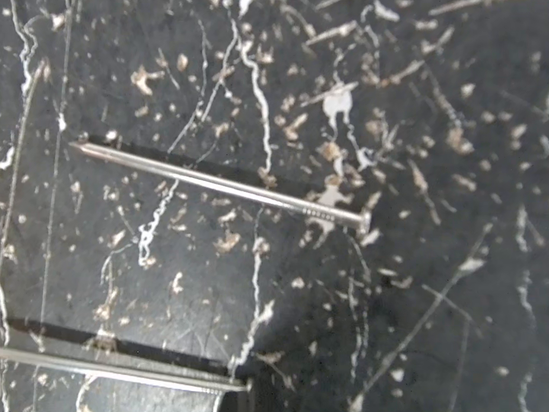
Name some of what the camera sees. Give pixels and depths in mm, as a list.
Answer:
- held nail (113, 368): 107 mm
- free nail (225, 186): 94 mm

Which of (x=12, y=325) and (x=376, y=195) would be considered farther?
(x=12, y=325)

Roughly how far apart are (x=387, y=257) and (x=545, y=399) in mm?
42

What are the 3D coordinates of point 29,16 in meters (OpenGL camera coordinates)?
(-0.062, 0.045, -0.095)

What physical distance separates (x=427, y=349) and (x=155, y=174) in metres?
0.073

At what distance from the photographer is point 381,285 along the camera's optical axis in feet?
0.303

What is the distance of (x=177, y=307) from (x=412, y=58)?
7.7cm

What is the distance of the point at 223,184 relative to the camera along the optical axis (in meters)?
0.094

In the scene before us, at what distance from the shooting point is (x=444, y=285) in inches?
3.55

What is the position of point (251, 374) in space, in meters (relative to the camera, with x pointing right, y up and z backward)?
(-0.006, -0.039, -0.101)

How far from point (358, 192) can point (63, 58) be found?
78 millimetres

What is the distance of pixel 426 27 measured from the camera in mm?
82

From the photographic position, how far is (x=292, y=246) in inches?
3.71

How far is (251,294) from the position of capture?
0.321ft

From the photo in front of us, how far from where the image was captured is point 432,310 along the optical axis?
91 mm

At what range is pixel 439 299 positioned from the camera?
3.57 inches
